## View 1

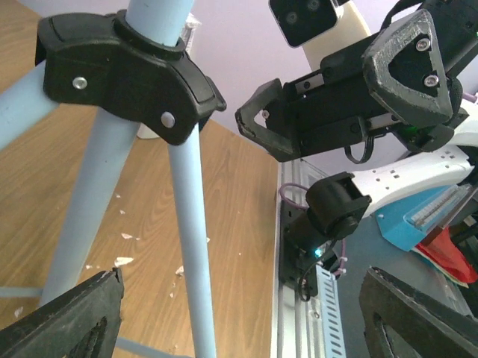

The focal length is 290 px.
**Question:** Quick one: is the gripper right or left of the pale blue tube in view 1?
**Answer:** right

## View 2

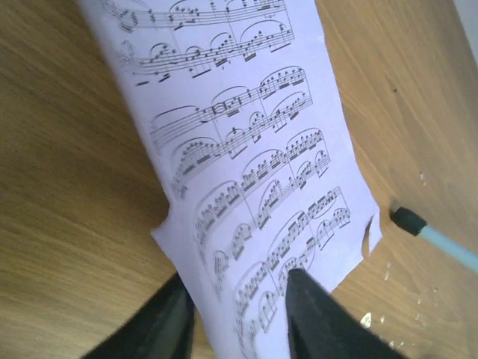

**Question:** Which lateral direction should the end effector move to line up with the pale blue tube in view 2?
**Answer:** right

